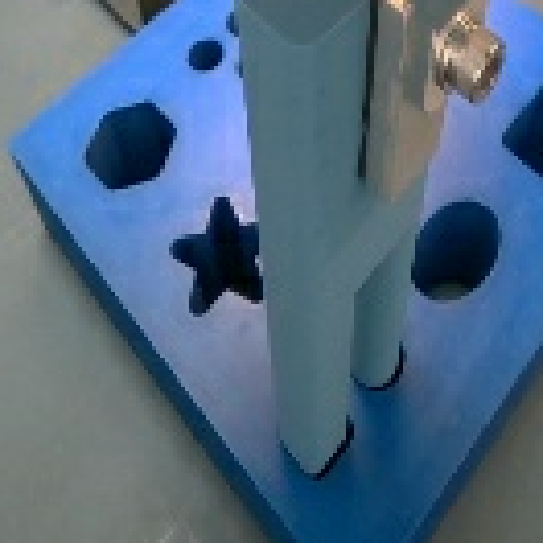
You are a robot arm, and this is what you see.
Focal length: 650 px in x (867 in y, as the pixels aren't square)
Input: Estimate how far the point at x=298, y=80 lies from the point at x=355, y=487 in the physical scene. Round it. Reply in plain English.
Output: From the point at x=355, y=487 to the point at x=298, y=80 it is 14 centimeters.
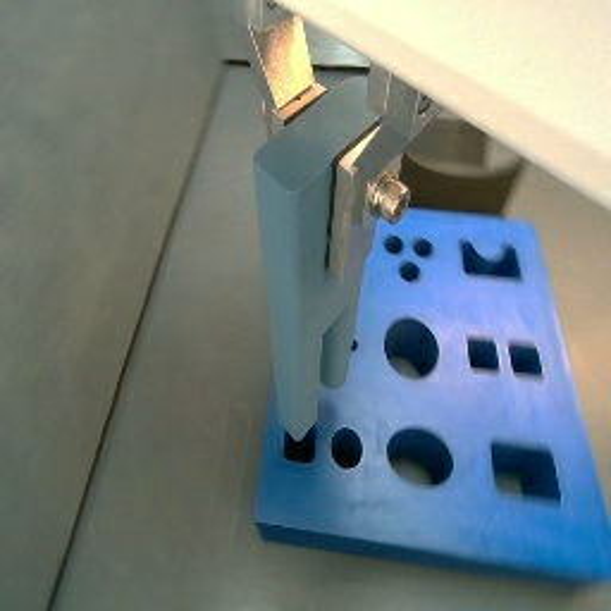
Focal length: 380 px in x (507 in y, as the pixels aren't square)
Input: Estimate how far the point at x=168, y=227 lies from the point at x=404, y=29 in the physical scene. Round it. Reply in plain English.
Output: From the point at x=404, y=29 to the point at x=168, y=227 it is 39 centimeters.
